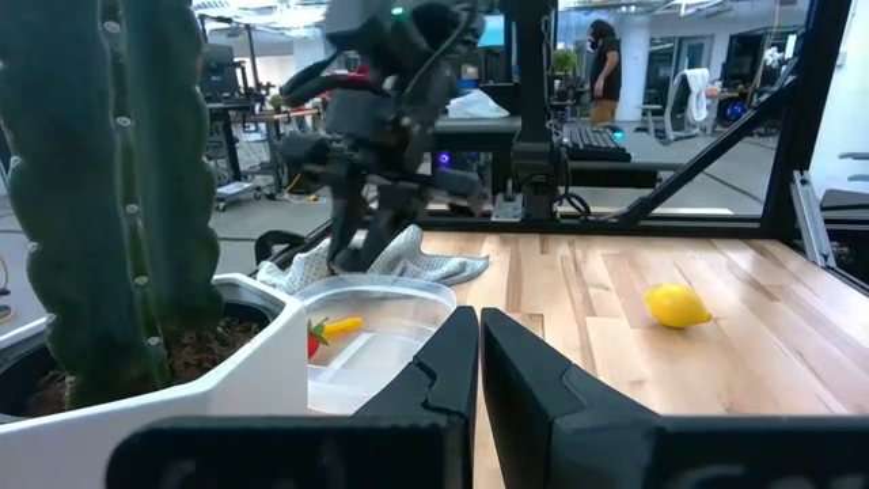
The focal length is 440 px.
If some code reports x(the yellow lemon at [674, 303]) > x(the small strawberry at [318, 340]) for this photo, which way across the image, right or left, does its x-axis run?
right
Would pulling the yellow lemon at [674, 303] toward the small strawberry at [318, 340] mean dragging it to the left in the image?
yes
